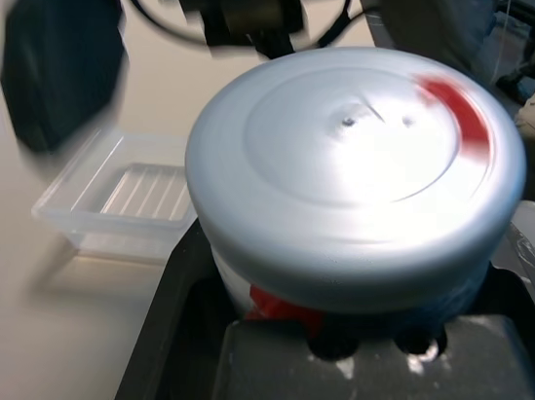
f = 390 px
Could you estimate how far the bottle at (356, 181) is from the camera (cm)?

6.7 cm

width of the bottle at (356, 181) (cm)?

6.0 cm

